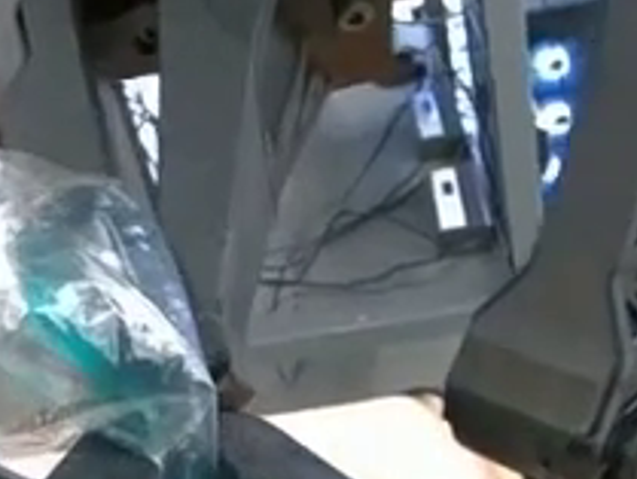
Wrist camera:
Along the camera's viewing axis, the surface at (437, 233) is 195.6 cm out.
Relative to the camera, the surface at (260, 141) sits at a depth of 11.8 cm.
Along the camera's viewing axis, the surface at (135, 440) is 8.8 cm out.
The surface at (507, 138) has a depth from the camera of 153.4 cm.
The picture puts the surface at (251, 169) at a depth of 11.4 cm.
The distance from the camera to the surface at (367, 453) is 59.8 cm.
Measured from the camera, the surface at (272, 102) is 13.3 cm away.
